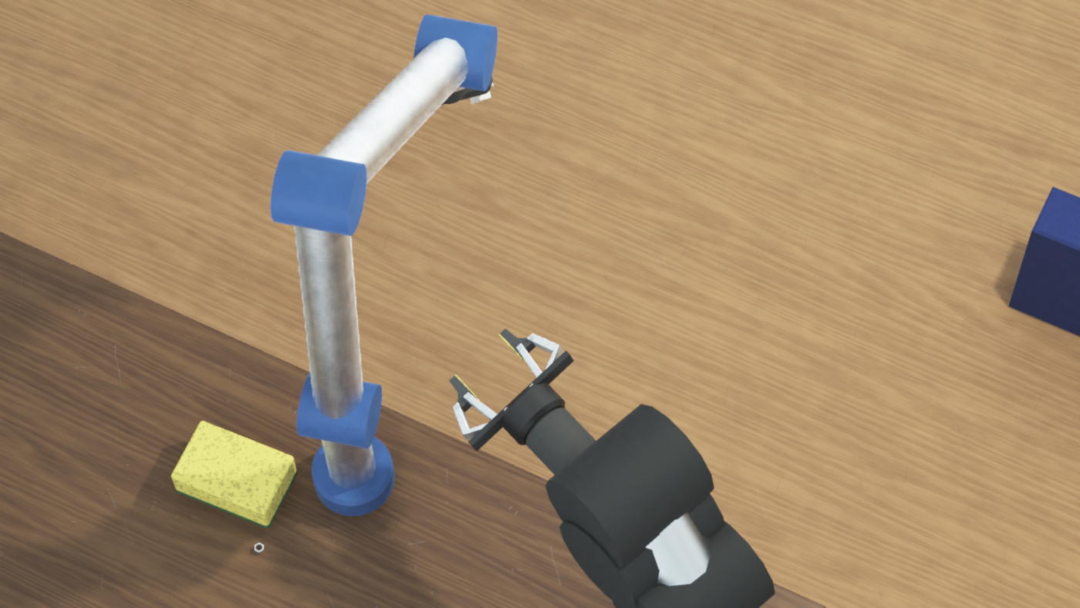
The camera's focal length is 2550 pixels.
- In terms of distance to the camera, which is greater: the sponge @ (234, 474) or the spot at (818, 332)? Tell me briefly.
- That would be the spot at (818, 332).
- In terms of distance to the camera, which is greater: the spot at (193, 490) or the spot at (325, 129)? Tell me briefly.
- That would be the spot at (325, 129).
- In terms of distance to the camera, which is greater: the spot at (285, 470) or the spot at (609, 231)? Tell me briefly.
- That would be the spot at (609, 231).
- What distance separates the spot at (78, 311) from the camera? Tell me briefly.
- That's 280 cm.
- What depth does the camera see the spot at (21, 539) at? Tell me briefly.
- Approximately 268 cm.
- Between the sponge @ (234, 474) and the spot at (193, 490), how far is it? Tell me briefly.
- Around 5 cm.
